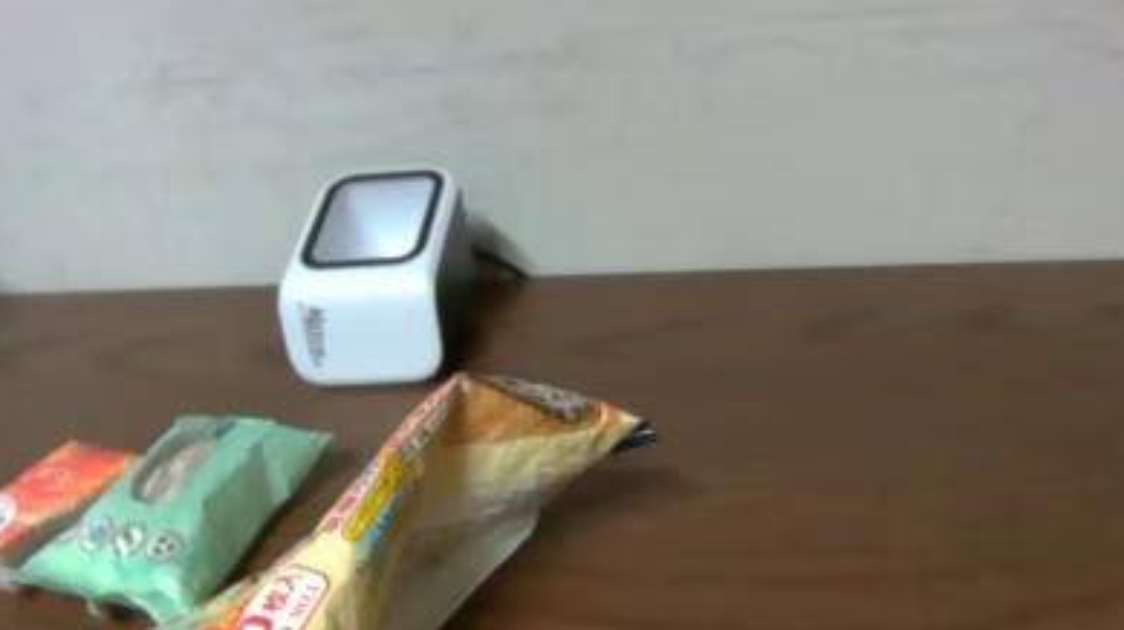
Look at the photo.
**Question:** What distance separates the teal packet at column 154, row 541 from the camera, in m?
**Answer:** 0.359

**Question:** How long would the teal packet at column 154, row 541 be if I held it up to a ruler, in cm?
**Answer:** 10.2

